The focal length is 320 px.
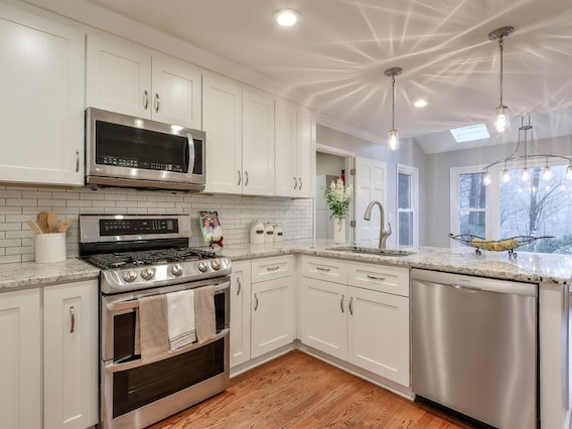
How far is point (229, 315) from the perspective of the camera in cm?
215

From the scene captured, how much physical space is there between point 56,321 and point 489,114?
439cm

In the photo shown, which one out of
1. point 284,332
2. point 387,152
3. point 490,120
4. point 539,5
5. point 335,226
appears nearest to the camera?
point 539,5

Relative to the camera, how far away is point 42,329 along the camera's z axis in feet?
4.91

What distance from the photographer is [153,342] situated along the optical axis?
5.67ft

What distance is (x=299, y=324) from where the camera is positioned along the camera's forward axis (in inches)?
109

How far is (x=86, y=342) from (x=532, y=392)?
2.28m

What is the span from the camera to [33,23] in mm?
1688

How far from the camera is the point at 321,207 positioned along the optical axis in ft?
15.7

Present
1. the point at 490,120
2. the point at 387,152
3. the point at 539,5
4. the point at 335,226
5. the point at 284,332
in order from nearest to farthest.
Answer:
the point at 539,5
the point at 284,332
the point at 335,226
the point at 490,120
the point at 387,152

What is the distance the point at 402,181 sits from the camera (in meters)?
5.75

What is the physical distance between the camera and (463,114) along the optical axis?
3.69 m

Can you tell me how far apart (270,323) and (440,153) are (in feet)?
17.5

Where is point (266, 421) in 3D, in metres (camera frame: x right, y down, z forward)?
(-0.12, 1.23, 1.87)

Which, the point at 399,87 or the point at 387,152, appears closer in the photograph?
the point at 399,87

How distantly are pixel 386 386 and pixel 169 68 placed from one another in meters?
2.71

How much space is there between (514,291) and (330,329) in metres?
1.31

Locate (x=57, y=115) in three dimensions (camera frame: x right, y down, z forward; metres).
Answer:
(-1.30, -0.56, 1.77)

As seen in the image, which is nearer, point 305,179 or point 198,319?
point 198,319

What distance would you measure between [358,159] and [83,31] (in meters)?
3.39

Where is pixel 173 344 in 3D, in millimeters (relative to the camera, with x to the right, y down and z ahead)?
(-644, 747, 1801)

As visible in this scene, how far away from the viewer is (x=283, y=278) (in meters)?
2.66

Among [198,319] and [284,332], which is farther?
[284,332]
